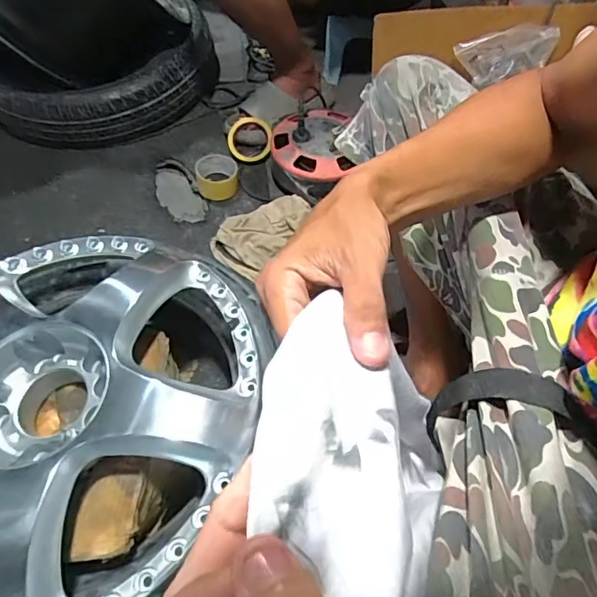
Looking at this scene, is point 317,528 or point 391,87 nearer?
point 317,528

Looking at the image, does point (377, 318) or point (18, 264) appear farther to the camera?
point (18, 264)

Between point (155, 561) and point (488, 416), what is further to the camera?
point (155, 561)

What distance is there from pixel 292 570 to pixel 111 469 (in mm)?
464

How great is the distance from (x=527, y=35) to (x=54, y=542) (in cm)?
105.8

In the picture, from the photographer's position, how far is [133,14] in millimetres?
1017

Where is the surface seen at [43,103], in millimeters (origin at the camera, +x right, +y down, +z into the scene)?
(-524, -406, 1064)

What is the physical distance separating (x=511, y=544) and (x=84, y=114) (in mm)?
1104

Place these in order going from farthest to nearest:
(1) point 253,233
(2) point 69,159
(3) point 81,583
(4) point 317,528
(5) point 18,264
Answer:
(2) point 69,159 → (1) point 253,233 → (5) point 18,264 → (3) point 81,583 → (4) point 317,528

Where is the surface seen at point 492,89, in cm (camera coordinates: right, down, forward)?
(15.7, -17.0, 38.8)

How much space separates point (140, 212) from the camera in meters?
1.030

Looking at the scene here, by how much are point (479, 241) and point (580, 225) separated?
0.134 m

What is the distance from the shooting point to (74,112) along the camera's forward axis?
1069 millimetres

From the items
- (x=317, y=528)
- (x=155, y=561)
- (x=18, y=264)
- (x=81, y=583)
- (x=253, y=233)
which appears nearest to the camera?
(x=317, y=528)

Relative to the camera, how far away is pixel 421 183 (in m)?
0.355

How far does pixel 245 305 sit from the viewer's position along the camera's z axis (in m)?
0.704

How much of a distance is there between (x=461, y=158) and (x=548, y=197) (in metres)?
0.165

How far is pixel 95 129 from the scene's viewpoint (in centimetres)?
108.7

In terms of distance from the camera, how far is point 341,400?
23.3 centimetres

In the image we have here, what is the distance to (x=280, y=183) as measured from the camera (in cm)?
103.8

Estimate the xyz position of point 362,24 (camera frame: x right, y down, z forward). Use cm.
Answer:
(13.6, -58.1, 102.5)

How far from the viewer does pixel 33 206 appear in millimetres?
1073

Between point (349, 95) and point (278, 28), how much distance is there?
0.267 metres
